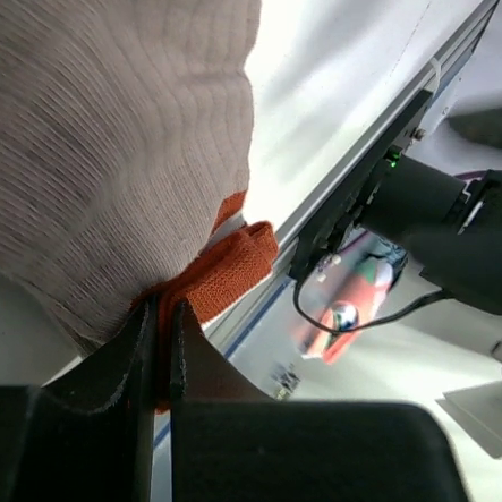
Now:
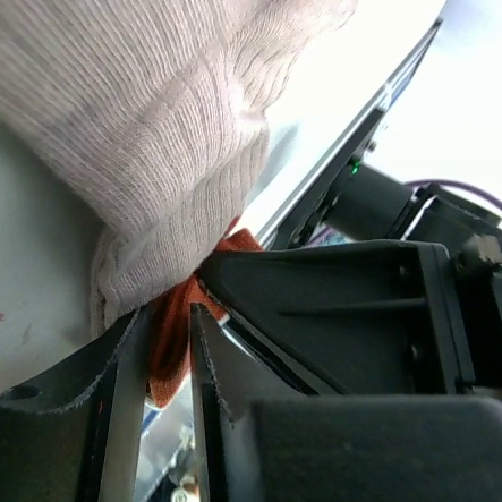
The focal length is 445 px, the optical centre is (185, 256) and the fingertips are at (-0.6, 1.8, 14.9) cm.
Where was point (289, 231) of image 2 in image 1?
[311, 237]
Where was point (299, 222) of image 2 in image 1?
[324, 227]
